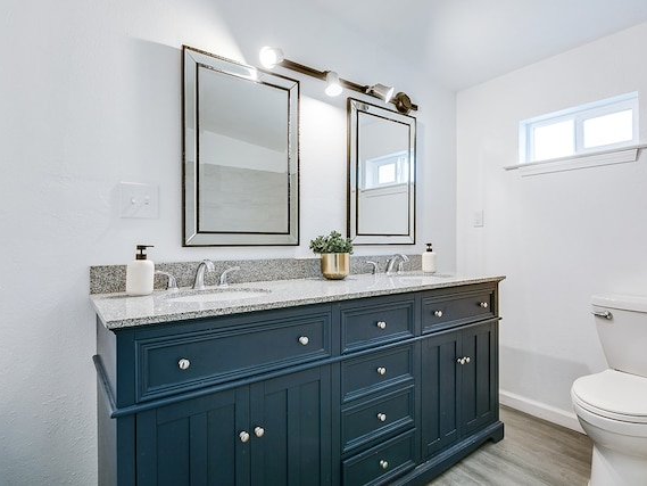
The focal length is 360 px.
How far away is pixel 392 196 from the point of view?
88.7 inches

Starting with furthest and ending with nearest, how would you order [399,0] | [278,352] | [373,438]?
[399,0], [373,438], [278,352]

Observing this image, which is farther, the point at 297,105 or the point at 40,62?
the point at 297,105

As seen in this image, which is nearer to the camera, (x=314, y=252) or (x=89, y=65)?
(x=89, y=65)

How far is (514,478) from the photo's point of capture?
164cm

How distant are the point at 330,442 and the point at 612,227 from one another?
1853 mm

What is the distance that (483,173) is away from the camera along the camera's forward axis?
8.31 feet

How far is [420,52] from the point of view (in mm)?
2202

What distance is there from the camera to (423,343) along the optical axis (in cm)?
158

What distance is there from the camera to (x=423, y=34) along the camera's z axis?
2.02m

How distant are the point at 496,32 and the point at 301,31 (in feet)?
3.45

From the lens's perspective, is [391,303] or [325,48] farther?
[325,48]

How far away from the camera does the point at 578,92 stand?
209 centimetres

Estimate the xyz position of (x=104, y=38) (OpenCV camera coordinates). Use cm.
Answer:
(-79, -73, 131)

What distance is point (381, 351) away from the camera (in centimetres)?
143

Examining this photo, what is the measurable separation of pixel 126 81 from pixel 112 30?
18 centimetres

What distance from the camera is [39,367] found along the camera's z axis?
1192mm

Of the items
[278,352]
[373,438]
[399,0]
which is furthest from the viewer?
[399,0]

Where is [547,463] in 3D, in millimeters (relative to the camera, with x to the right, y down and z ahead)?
(1079, 1062, 1755)

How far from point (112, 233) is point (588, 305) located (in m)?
2.41

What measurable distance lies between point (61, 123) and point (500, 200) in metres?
2.40

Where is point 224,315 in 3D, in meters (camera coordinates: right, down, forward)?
(-0.28, 0.20, 1.02)

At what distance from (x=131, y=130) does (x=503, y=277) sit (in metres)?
1.85
